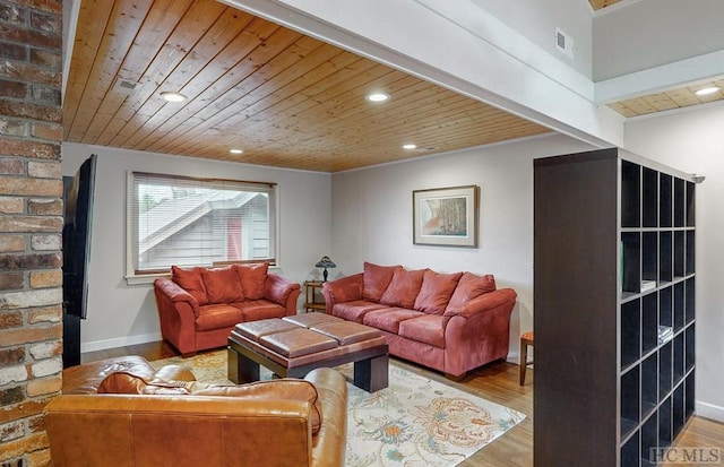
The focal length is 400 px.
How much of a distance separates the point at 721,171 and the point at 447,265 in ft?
8.72

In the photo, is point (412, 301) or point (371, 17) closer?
point (371, 17)

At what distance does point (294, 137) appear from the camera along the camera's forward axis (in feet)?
13.2

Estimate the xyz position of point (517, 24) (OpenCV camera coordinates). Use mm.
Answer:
(893, -1202, 2295)

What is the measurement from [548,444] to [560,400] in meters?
0.26

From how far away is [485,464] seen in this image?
2420 mm

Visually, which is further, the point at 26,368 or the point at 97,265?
the point at 97,265

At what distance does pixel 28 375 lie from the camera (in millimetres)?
1222

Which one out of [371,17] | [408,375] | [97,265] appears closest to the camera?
[371,17]

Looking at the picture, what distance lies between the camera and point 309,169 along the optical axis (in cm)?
624

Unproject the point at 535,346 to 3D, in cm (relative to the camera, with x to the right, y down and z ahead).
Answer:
(92, 60, 212)

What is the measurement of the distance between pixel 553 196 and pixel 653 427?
1.63 m

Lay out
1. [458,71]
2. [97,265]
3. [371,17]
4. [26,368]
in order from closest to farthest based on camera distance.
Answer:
[26,368] → [371,17] → [458,71] → [97,265]

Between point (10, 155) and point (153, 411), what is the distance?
87cm

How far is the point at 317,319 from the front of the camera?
386 cm

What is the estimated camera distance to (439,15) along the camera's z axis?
1799mm

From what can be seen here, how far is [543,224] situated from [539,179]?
24cm

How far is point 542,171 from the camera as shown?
2.05m

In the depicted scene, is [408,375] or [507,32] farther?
[408,375]

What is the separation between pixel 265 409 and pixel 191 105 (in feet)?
8.20

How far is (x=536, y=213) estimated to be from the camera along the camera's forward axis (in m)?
2.08

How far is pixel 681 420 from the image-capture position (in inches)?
115

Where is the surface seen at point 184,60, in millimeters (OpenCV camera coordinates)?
(-957, -935, 2160)
